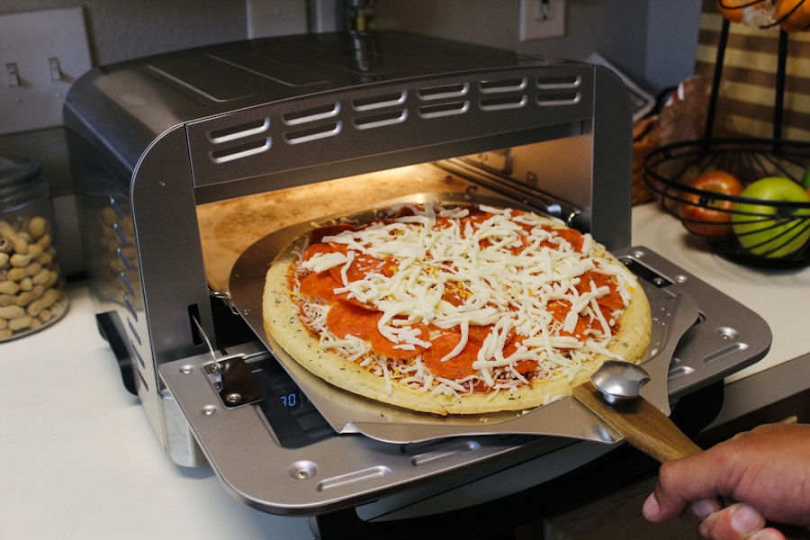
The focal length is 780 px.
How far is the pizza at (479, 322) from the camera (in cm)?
67.9
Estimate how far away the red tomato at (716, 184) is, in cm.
106.3
